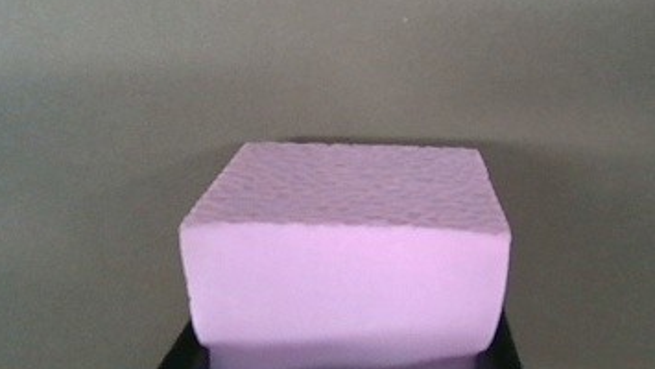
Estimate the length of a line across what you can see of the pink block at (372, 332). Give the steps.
Real span ≈ 5.4 cm
Endpoints: (198, 332), (491, 332)
Apparent span = 491 − 198 = 293 px
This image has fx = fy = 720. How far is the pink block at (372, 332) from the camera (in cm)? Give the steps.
Depth = focal length × real span / apparent span = 720 × 5.4 / 293 = 13.3 cm
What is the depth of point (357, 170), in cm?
15.9
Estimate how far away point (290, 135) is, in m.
0.196
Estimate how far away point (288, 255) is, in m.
0.123
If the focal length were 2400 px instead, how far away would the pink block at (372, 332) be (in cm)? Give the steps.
Depth = focal length × real span / apparent span = 2400 × 5.4 / 293 = 44.2 cm
